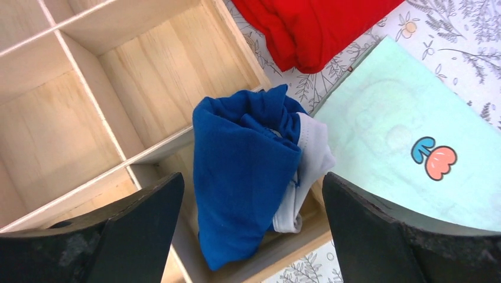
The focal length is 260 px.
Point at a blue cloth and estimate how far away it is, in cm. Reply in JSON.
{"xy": [247, 157], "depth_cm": 14.5}
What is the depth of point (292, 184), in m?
0.158
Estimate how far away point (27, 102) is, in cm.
21.7
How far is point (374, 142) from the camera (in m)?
0.221
